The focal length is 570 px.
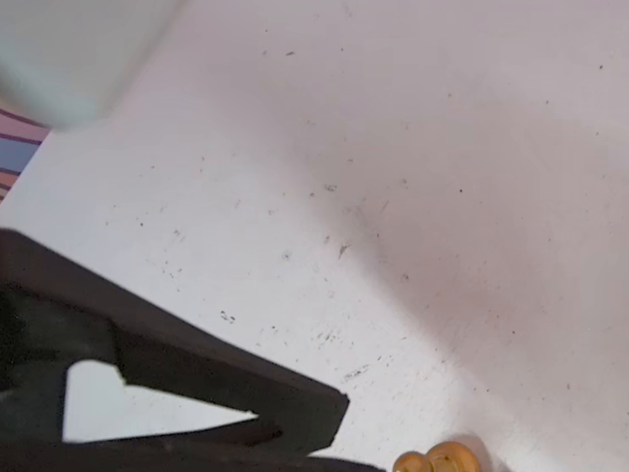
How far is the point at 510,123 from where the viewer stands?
0.248 meters

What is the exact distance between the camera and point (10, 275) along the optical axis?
0.117 m

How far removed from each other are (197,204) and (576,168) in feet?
0.747

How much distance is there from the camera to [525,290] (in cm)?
21.2

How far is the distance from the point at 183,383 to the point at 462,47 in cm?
21.7

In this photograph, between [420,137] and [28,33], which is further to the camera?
[420,137]

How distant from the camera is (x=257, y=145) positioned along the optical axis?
0.355 meters

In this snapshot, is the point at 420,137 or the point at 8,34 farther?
the point at 420,137

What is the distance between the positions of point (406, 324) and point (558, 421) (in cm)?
8.0

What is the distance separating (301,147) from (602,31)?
16.5 cm

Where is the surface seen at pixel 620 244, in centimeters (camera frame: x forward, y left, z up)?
(19.4, -11.4, -0.1)

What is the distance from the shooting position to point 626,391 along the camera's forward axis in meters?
0.173

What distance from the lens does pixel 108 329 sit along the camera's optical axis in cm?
12.2

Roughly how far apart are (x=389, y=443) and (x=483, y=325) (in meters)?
0.060

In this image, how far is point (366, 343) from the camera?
0.253 m

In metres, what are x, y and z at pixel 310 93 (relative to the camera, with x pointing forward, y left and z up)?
(0.343, -0.002, 0.072)

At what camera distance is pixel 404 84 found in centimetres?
30.0

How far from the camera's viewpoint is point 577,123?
8.91 inches

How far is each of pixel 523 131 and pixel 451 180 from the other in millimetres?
38

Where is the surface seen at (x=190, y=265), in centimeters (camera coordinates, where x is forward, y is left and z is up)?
(35.3, 6.5, -1.8)
